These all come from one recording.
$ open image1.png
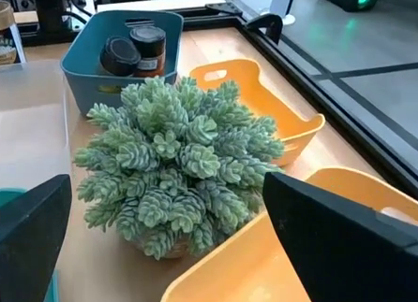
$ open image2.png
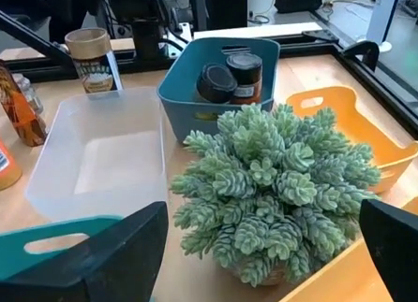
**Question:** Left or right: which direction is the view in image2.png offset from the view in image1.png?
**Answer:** left

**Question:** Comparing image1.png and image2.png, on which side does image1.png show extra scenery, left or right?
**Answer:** right

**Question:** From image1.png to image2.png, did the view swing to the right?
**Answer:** no

